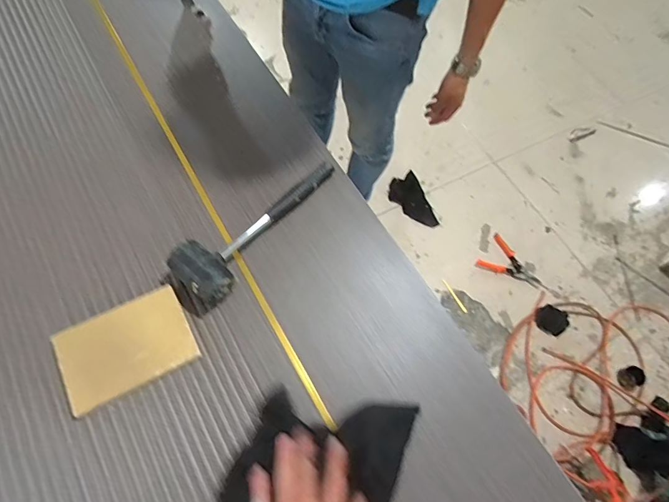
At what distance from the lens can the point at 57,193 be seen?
558 millimetres

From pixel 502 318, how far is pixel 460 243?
321mm

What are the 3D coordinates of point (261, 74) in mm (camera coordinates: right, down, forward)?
(-122, -298, 678)

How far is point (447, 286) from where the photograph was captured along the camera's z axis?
4.821 feet

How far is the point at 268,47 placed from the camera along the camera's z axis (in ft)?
6.74

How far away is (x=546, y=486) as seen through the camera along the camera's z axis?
0.44m

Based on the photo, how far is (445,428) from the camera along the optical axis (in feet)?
1.51

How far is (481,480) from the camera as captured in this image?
44.1 cm

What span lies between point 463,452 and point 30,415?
477 millimetres

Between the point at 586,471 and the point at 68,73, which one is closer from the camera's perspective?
the point at 68,73

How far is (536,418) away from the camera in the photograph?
51.77 inches

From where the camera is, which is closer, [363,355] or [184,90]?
[363,355]

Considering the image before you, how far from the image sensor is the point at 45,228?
0.53 m

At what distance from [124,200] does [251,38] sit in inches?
71.93

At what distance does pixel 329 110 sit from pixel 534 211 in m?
0.97

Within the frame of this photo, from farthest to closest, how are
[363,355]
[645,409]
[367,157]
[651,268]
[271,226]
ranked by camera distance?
[651,268]
[645,409]
[367,157]
[271,226]
[363,355]

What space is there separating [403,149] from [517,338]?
2.812 ft

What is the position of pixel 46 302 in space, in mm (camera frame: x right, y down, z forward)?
(-349, 63, 487)

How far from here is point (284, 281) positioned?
0.52m

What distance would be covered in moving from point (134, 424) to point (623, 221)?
2009 mm

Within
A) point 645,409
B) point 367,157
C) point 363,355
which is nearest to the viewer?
point 363,355

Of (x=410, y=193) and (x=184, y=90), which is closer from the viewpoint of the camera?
(x=184, y=90)

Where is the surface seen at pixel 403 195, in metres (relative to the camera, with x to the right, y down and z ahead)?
(0.279, -0.224, 1.613)
